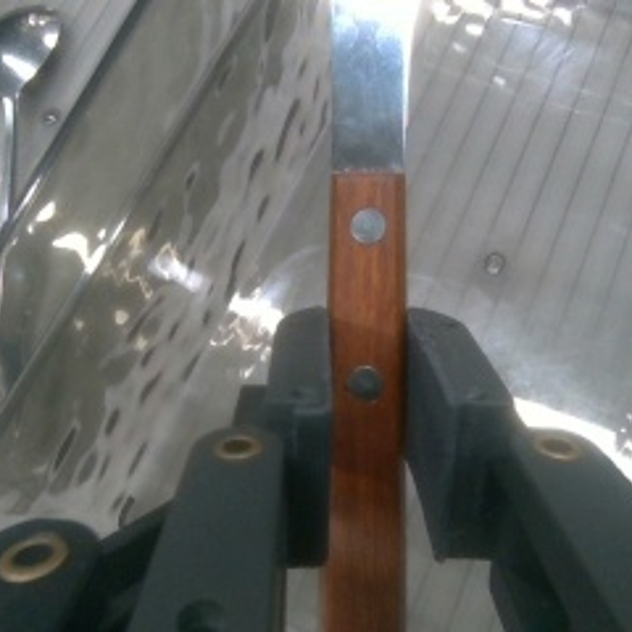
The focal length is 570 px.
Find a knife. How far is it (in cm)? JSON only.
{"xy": [351, 290], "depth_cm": 8.2}
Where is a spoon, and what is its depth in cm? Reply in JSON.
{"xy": [19, 40], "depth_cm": 24.1}
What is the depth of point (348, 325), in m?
0.083
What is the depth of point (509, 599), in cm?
7.0
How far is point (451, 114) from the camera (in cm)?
20.8
